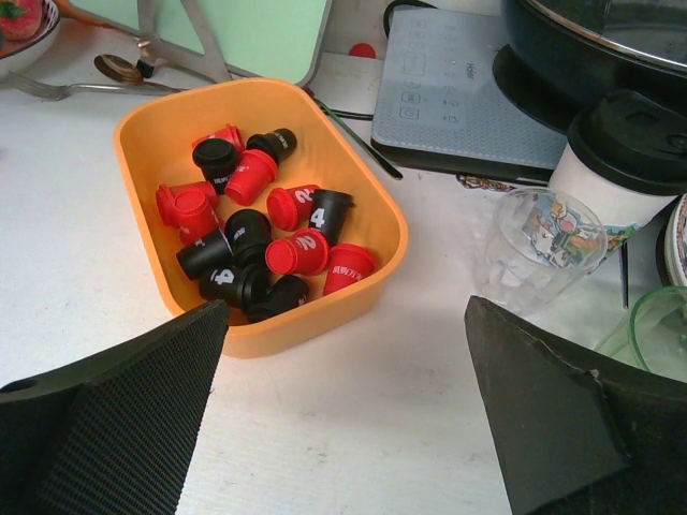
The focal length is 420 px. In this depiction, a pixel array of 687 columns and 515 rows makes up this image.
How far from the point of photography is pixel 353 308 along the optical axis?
28.2 centimetres

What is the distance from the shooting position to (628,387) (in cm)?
7.0

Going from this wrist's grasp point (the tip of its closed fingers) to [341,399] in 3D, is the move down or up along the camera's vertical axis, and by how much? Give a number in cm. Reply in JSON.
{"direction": "down", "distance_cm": 7.4}

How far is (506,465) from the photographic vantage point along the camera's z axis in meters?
0.113

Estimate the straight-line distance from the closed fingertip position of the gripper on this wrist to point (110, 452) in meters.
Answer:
0.082

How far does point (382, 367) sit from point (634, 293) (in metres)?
0.223

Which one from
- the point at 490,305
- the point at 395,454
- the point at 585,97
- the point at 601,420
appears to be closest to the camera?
the point at 601,420

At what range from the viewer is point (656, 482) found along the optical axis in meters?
0.060

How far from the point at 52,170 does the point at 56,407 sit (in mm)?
411

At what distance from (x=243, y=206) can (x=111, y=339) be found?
0.147 m

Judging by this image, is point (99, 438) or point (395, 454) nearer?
point (99, 438)

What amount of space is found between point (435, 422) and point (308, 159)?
252 millimetres

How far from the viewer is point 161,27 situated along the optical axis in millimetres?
437

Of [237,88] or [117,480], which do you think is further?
[237,88]

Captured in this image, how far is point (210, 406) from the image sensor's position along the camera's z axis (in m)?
0.270

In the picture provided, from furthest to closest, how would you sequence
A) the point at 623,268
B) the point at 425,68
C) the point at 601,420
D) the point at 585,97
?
the point at 425,68
the point at 623,268
the point at 585,97
the point at 601,420

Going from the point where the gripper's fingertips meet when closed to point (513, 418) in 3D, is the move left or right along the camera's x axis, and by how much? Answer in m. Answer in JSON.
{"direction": "right", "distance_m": 0.048}

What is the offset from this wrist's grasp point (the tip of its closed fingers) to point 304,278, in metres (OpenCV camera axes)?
(-0.027, -0.004, 0.175)

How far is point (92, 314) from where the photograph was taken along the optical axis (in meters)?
0.304

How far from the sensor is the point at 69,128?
42.5 cm

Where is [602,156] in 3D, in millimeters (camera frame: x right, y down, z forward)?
(164, -67, 268)

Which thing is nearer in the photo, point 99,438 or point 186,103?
point 99,438

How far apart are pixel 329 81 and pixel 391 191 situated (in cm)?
19.3

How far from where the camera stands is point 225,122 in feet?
1.296

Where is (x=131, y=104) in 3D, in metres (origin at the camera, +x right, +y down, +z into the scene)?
(-0.233, -0.169, 0.453)

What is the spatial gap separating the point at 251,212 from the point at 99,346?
142 mm

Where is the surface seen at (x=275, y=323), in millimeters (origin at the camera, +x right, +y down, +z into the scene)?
(-40, 35, 236)
